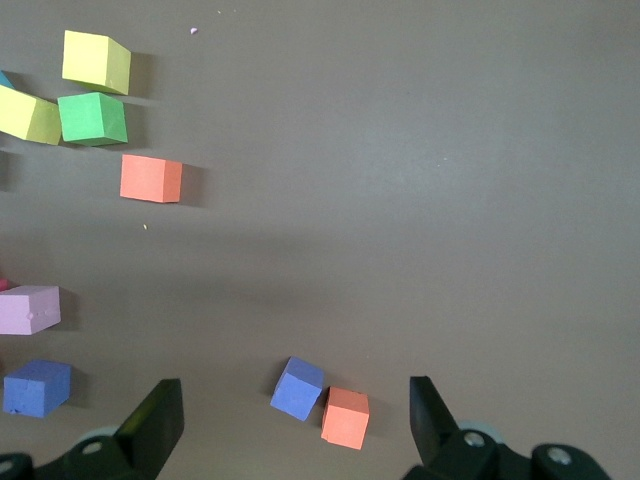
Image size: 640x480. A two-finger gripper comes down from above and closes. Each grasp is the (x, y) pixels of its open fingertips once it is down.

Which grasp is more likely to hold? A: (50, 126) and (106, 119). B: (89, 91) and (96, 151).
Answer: B

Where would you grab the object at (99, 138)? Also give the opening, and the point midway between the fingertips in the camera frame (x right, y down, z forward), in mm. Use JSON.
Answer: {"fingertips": [[87, 91], [100, 151]], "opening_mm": 87, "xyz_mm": [-330, -173, 555]}

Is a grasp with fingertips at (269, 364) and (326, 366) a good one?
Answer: No

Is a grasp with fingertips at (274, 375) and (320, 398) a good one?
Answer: Yes

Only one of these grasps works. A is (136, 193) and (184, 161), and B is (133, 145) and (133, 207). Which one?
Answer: B

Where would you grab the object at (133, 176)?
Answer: [[151, 153], [153, 204]]

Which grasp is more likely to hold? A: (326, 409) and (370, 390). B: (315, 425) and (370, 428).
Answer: B

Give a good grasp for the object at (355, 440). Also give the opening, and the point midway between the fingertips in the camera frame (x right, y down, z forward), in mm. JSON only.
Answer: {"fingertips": [[317, 408], [369, 421]], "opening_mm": 84, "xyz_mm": [34, 272, 602]}

